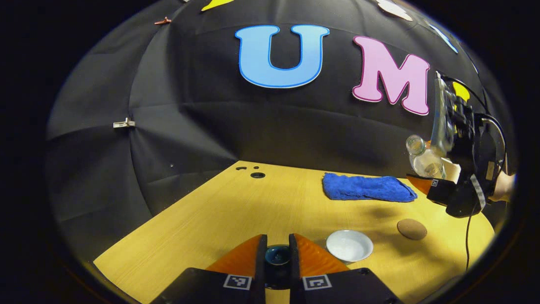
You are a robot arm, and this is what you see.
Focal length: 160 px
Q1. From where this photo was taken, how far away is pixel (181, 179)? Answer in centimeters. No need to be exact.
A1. 66 cm.

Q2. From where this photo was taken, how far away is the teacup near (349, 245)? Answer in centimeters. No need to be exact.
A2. 20 cm.

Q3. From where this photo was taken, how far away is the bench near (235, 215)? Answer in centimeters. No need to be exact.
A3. 34 cm.

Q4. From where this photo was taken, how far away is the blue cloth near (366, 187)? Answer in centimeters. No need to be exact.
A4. 45 cm.

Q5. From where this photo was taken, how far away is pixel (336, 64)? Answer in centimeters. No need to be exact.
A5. 42 cm.

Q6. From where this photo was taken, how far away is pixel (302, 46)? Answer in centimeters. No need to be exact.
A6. 42 cm.

